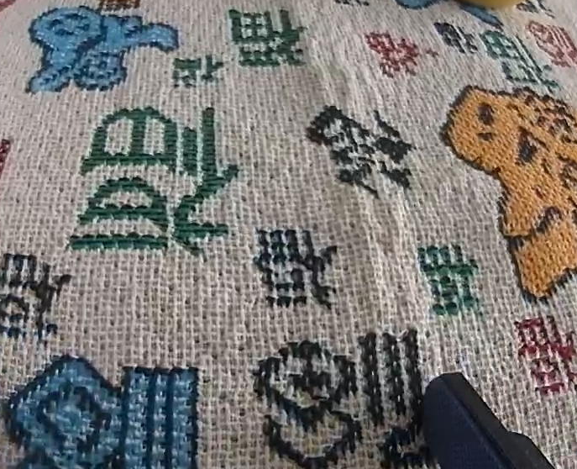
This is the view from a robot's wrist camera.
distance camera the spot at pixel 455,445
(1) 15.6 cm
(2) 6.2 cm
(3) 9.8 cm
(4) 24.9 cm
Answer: 3
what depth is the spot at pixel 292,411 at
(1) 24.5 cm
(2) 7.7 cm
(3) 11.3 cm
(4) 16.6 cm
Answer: 3
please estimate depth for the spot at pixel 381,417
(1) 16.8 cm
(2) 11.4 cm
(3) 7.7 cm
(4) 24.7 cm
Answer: 2
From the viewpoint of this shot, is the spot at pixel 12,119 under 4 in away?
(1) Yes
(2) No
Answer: 2
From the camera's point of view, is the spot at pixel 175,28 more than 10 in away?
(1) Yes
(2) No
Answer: 2
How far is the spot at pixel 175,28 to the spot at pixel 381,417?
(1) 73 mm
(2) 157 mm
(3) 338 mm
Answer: 2
